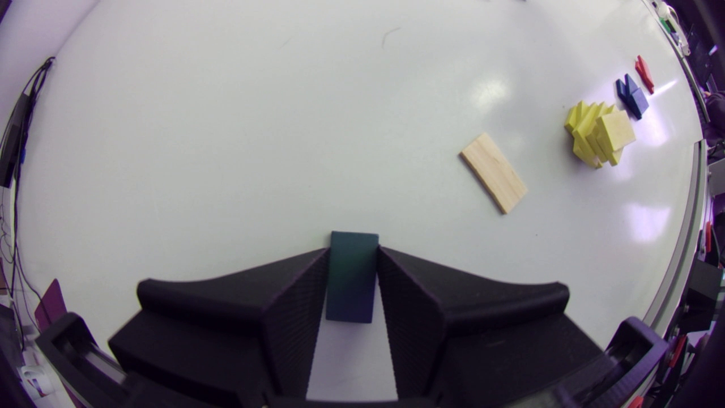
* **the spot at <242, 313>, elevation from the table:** 0.072 m.
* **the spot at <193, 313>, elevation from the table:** 0.072 m.
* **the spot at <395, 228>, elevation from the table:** 0.000 m.
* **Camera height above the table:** 0.119 m.
